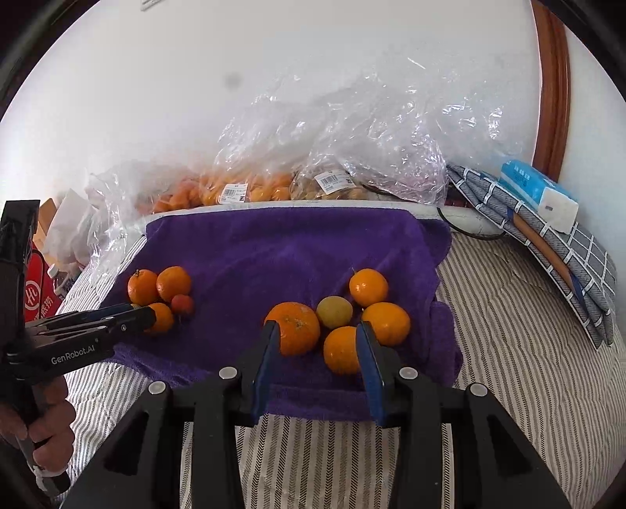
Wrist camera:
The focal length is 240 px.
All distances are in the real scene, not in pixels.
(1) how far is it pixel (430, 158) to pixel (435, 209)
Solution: 6.5 cm
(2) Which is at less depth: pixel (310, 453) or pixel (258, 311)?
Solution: pixel (310, 453)
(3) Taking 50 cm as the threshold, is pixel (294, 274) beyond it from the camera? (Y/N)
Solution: N
